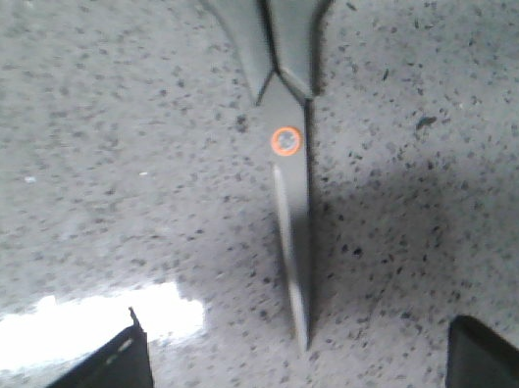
As seen by the hand camera, should the hand move up or down to line up on the scissors?
(a) down
(b) up
-> b
What's the z-distance of the scissors from the camera?
(a) 17.6 cm
(b) 10.2 cm
(c) 52.1 cm
(d) 30.3 cm
-> a
What left-right shift would put the TCP in line with the scissors?
-> left 1.0 cm
